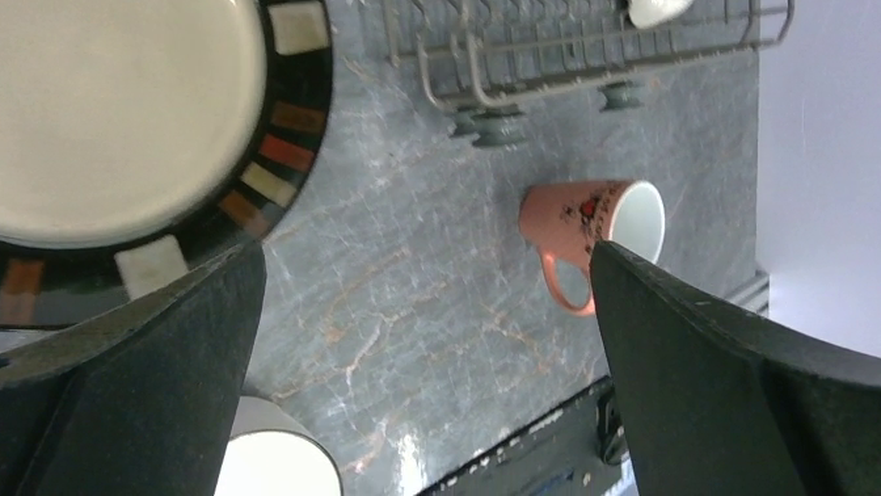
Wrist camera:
When listing objects in order starting from the image's right edge, does the salmon-pink mug at (585, 227) come after or before the gripper? Answer: Before
When listing objects in order starting from the image's right edge, does the salmon-pink mug at (585, 227) come after or before the gripper? Answer: Before
